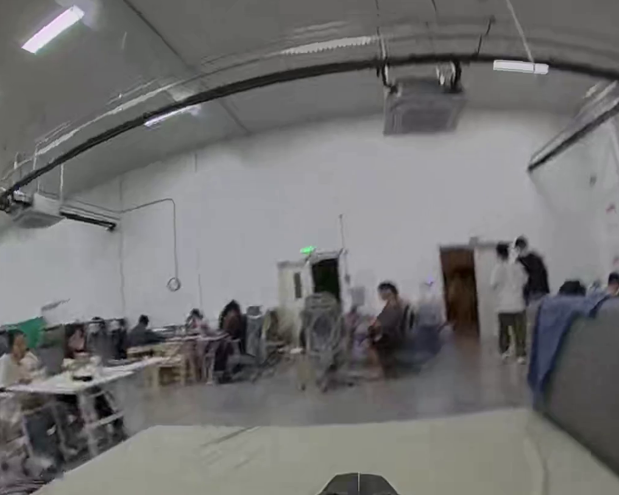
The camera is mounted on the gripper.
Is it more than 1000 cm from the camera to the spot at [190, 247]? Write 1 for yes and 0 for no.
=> 0
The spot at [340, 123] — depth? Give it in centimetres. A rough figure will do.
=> 803 cm
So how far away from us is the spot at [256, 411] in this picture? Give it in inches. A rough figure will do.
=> 136 in
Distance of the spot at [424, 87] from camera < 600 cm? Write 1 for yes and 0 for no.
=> 1
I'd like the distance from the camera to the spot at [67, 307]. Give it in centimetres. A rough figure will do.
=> 900 cm
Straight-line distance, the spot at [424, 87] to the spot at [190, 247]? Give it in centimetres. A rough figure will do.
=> 654 cm
